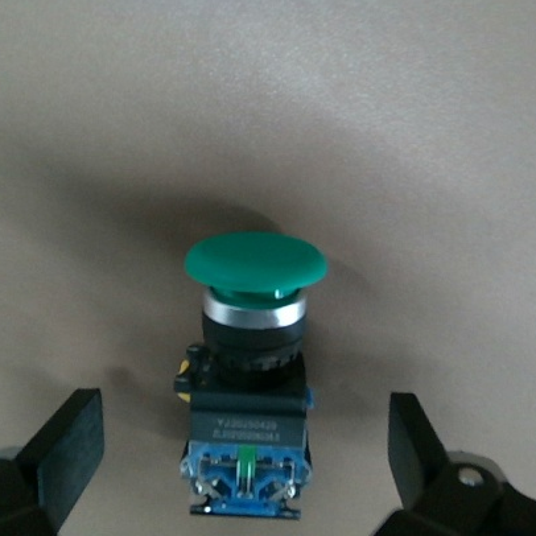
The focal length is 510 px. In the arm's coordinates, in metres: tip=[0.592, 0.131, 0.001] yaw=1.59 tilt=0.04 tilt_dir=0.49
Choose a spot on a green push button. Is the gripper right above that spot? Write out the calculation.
Green push button: pixel (252, 358)
Where the gripper would land: (250, 407)
Error right in the image ≈ 0.002 m
Error up in the image ≈ 0.028 m
Image right, in the arm's axes = (cos(yaw), sin(yaw)) = (cos(1.59), sin(1.59)) = (-0.019, 1.000)
Image up, in the arm's axes = (-sin(yaw), cos(yaw)) = (-1.000, -0.019)
Move = error right × image right + error up × image up = 0.002 × (-0.019, 1.000) + 0.028 × (-1.000, -0.019) = (-0.028, 0.001) m
Target = tip + move = (0.592, 0.131) + (-0.028, 0.001) = (0.564, 0.132) m
Length of the move = √((-0.028)² + 0.001²) = 0.028 m
Lined up (within 0.02 m)? 0.028 ≥ 0.02, so no
